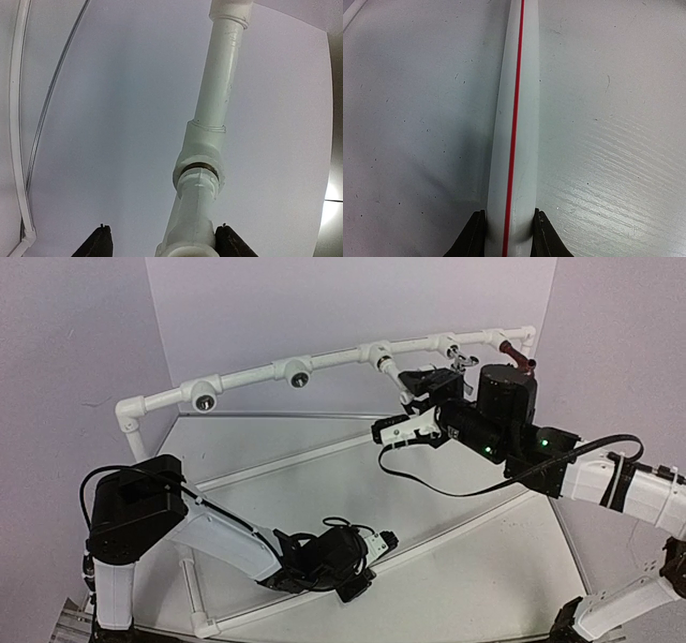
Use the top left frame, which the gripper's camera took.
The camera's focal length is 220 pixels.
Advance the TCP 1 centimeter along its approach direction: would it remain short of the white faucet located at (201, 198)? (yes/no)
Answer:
Yes
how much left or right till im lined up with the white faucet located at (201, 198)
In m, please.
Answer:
0.020 meters to the right
